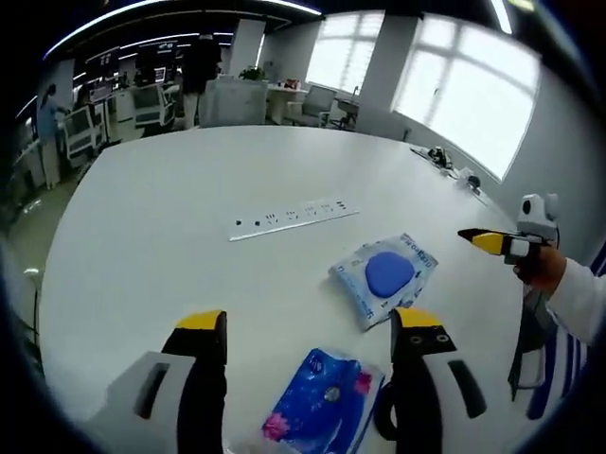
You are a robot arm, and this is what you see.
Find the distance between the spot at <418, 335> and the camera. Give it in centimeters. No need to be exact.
8 centimeters
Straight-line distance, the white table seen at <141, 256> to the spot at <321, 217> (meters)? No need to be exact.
0.34 meters
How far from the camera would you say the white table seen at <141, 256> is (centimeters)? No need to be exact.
23 centimeters
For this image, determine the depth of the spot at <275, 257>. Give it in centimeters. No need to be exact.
30 centimeters
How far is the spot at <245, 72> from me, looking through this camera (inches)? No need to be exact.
96 inches
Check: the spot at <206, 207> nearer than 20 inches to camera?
yes
